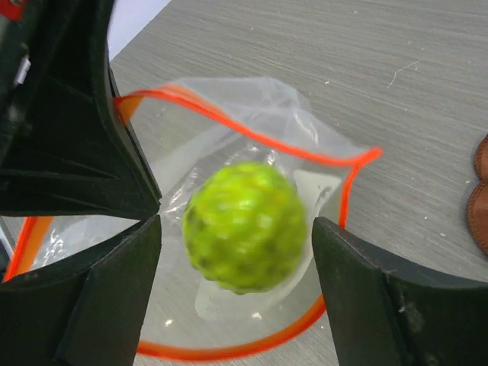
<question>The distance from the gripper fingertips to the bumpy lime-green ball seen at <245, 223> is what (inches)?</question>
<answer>0.3 inches</answer>
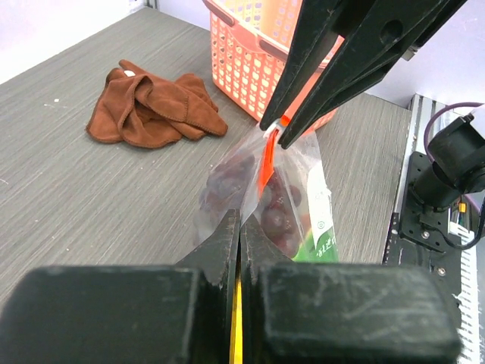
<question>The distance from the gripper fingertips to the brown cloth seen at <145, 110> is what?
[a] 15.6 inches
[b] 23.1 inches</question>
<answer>[a]</answer>
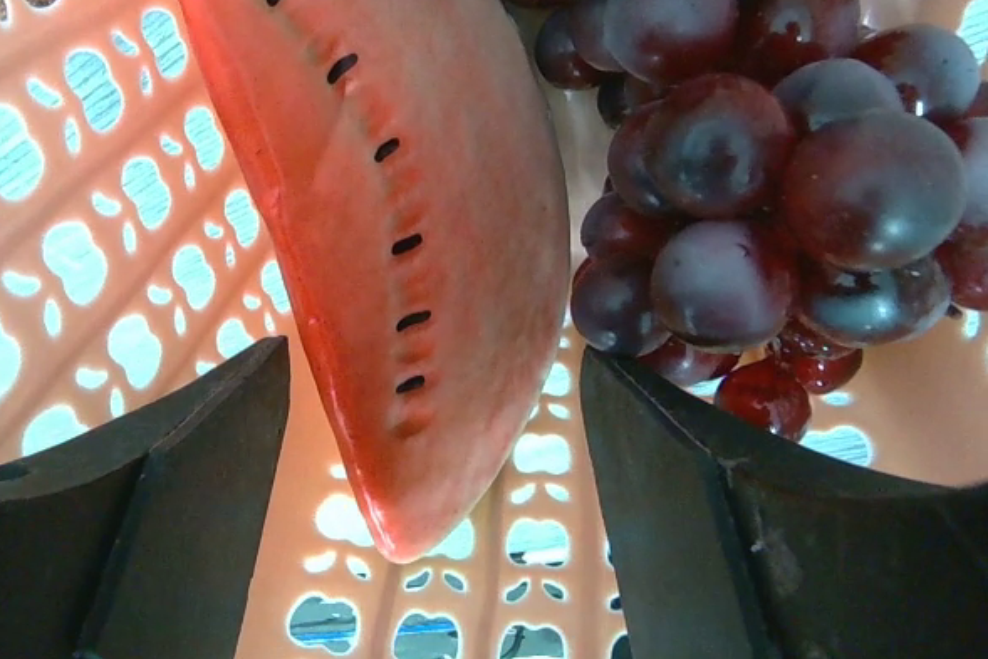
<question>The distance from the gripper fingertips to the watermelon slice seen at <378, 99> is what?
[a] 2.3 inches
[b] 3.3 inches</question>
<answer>[a]</answer>
